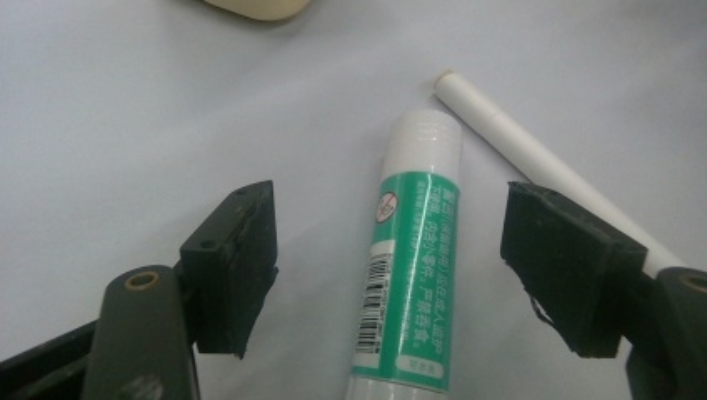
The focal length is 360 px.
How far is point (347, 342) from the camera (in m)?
0.108
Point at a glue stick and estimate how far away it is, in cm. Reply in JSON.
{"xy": [404, 339], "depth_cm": 8.9}
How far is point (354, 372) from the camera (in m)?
0.093
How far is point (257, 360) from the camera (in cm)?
10.3
